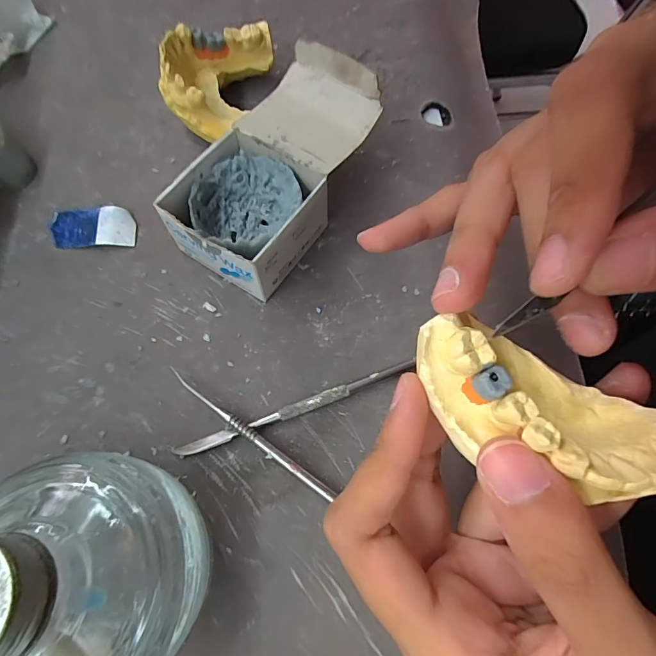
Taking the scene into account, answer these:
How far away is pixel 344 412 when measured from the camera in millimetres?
177

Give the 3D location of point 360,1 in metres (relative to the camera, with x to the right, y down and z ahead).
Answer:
(0.022, -0.221, 0.280)

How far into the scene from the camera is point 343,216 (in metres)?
0.215

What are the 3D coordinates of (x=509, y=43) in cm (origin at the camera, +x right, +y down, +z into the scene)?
(55.6, -86.9, 126.6)

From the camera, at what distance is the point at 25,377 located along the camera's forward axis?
0.590ft

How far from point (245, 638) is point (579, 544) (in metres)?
0.121

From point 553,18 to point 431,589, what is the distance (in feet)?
5.068

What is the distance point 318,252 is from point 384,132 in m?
0.088

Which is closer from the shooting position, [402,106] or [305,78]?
[305,78]

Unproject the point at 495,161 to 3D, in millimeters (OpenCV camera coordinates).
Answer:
(47, -47, 116)

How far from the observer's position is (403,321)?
19.3 centimetres

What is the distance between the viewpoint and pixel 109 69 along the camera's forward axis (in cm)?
25.2

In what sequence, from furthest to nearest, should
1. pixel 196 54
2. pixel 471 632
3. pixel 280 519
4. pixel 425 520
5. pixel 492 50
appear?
pixel 492 50, pixel 196 54, pixel 280 519, pixel 425 520, pixel 471 632

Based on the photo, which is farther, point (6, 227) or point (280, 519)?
point (6, 227)

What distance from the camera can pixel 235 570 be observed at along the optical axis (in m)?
0.153

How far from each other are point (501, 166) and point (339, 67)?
12.0cm

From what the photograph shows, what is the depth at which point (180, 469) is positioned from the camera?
16.7 centimetres

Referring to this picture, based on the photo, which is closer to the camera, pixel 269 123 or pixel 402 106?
pixel 269 123

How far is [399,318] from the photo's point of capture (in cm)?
19.3

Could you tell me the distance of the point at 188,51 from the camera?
218 millimetres

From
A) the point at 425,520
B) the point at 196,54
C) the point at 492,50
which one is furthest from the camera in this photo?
the point at 492,50

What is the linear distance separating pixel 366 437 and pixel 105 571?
0.099 m

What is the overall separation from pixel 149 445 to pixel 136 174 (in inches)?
5.71
